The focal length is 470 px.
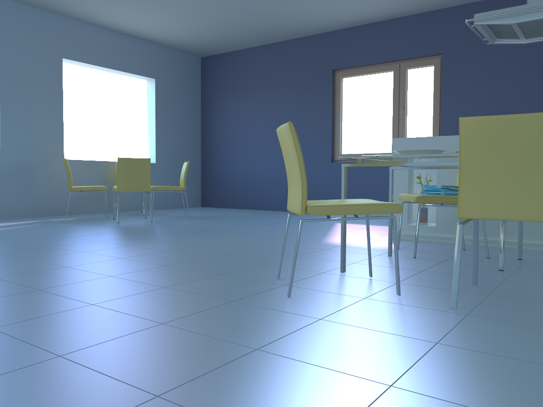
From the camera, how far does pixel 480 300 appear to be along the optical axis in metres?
1.85

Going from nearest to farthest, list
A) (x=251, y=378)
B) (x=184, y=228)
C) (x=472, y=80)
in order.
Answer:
(x=251, y=378), (x=184, y=228), (x=472, y=80)

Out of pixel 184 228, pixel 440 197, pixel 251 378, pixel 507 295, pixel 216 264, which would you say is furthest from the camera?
pixel 184 228

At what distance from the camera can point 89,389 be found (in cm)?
105

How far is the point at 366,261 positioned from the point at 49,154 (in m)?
4.60

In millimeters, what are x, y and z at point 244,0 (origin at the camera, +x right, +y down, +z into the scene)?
(-304, -2303, 5340)

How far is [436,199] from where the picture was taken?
283 centimetres

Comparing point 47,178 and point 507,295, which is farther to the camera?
point 47,178

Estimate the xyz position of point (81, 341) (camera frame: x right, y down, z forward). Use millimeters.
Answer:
(-549, 400, 1361)

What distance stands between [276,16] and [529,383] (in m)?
5.53

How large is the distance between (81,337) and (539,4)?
3.34m

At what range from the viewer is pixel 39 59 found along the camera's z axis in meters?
5.66

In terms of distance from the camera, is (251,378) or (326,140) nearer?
(251,378)

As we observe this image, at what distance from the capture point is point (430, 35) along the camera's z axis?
18.5 ft

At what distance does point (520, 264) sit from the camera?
2.65 meters

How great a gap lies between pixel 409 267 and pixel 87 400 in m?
1.93

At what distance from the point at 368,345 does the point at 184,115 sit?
265 inches

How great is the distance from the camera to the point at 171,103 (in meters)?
7.36

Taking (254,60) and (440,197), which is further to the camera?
(254,60)

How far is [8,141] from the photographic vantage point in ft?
17.7

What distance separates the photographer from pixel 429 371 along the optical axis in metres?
1.16

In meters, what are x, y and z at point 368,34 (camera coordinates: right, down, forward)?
(1.26, -2.20, 6.10)

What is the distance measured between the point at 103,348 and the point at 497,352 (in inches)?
42.9
